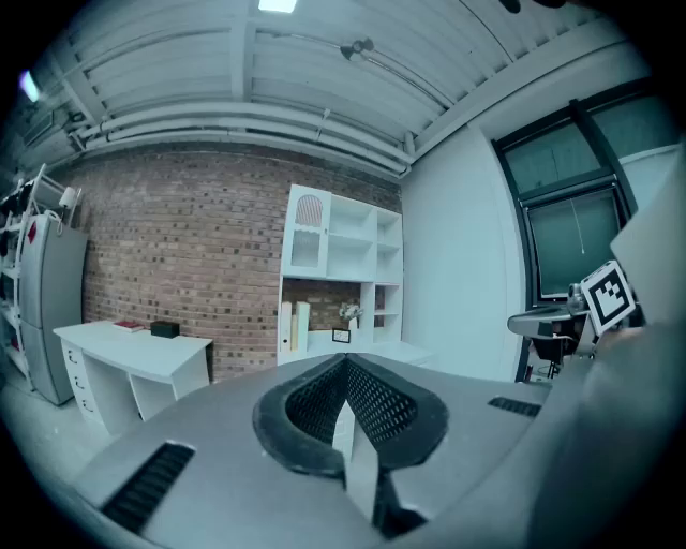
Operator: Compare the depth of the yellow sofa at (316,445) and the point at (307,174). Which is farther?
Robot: I can't answer that: there isn't a yellow sofa in the photo.
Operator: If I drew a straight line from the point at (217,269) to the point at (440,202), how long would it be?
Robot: about 2060 mm
